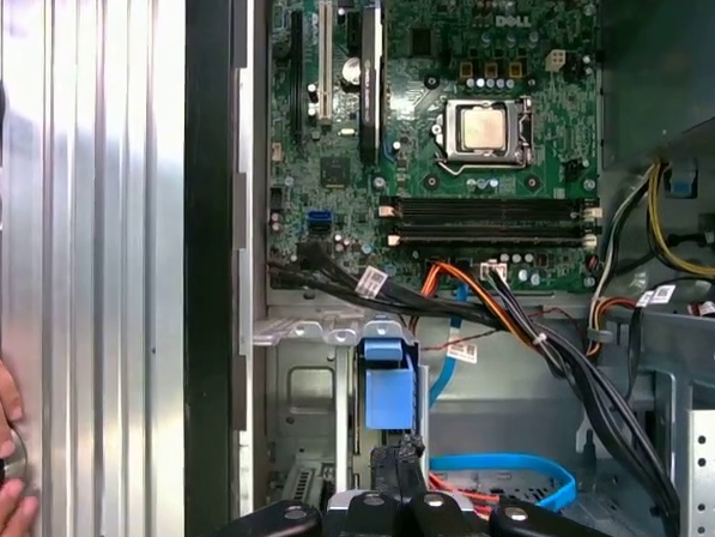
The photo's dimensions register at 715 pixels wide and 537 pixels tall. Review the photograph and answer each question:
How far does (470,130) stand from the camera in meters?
0.347

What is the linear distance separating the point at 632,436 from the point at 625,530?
0.256 feet

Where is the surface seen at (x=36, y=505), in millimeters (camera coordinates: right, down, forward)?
(-247, 182, 361)

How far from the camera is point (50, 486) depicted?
0.366 metres

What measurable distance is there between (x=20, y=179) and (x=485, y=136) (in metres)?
0.357

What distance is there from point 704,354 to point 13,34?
0.517 metres

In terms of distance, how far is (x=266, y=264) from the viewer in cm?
35.5

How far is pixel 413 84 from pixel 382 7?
75 millimetres

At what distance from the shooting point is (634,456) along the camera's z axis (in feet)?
0.788

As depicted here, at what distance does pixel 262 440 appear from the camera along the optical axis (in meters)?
0.332

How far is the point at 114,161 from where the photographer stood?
1.218 feet

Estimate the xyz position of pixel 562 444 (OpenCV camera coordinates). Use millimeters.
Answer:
(161, 138, 363)

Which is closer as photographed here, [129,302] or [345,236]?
[345,236]

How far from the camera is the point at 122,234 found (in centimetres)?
37.0

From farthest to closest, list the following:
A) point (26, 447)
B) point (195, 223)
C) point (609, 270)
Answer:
point (26, 447), point (609, 270), point (195, 223)

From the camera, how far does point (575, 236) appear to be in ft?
1.116

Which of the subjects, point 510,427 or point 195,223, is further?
point 510,427
